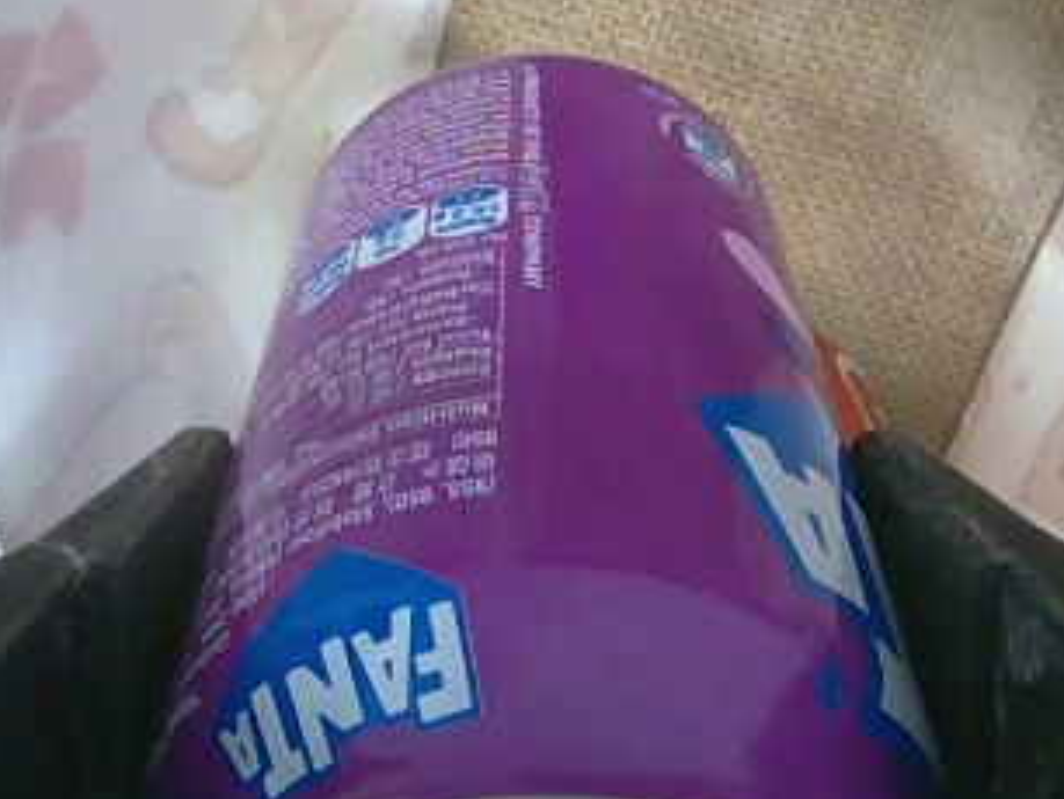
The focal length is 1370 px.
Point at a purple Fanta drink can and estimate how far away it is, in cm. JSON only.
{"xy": [547, 776], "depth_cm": 8.4}
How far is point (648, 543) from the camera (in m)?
0.097
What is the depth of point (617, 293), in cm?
12.0
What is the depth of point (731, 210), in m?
0.144
